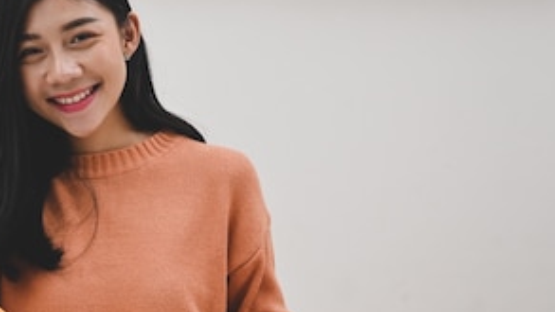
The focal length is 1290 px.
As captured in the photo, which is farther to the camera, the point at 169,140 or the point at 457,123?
the point at 457,123

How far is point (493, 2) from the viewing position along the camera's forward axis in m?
3.17

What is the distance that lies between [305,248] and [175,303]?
4.45 feet

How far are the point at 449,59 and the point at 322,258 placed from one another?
1.92 feet

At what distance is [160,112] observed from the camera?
2.08 meters

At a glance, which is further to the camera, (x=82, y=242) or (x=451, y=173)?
(x=451, y=173)

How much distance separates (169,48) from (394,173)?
64 cm

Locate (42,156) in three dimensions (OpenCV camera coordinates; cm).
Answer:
(-36, 0, 197)

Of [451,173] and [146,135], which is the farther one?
[451,173]

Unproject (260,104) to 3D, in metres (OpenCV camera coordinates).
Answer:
(-0.04, -0.13, 3.22)

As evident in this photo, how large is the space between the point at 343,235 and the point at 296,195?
0.51ft

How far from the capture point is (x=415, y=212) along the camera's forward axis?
3.19m

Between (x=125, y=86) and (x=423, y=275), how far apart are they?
1337 millimetres

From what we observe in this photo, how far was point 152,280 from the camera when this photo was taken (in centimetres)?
188

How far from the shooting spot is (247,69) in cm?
321

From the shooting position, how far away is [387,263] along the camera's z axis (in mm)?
3199

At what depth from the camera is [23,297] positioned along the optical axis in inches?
72.8

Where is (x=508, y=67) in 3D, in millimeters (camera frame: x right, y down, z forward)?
(570, -219, 3177)

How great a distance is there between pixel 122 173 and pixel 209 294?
0.75ft

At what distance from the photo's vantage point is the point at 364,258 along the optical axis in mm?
3204

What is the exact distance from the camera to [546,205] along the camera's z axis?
3.18 metres
